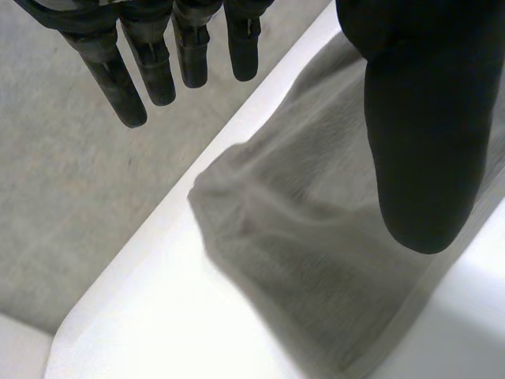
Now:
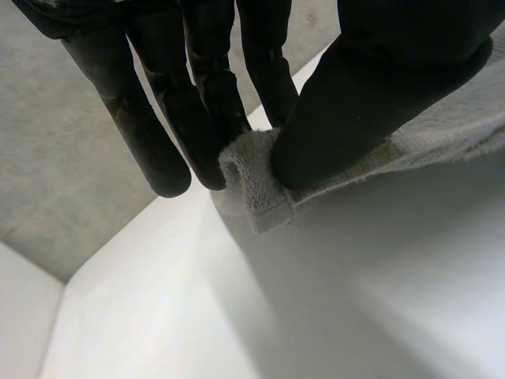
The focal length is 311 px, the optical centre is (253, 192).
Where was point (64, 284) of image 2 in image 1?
[52, 336]
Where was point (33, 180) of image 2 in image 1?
[3, 236]
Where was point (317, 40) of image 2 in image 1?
[274, 50]
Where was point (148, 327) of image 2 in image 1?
out of view
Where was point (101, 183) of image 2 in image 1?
[75, 227]
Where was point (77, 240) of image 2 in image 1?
[60, 288]
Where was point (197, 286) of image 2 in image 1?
[168, 334]
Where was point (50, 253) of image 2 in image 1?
[33, 306]
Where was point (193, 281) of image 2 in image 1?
[165, 328]
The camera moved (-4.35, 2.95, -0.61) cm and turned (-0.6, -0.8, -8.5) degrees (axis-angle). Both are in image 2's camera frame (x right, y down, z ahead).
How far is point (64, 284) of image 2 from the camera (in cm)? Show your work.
In image 1: (52, 336)
Lens distortion: small
Corrected for the turn = (52, 336) rotated by (0.6, 0.8, 8.5) degrees = (40, 300)
Parallax in x = 40 - 64 = -24 px
Pixels from centre = 40 - 253 = -213 px
Depth = (focal length * move right - pixels from centre * move ahead) / parallax = (311 * (-4.35) - (-213) * (-0.61)) / (-24) = (-1352.85 - 129.93) / (-24) = -1482.78 / (-24) = 61.8 cm
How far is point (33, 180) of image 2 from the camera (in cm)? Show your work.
In image 1: (3, 236)
Lens distortion: small
Corrected for the turn = (3, 236) rotated by (0.6, 0.8, 8.5) degrees = (7, 196)
Parallax in x = 7 - 33 = -26 px
Pixels from centre = 7 - 253 = -246 px
Depth = (focal length * move right - pixels from centre * move ahead) / parallax = (311 * (-4.35) - (-246) * (-0.61)) / (-26) = (-1352.85 - 150.06) / (-26) = -1502.91 / (-26) = 57.8 cm
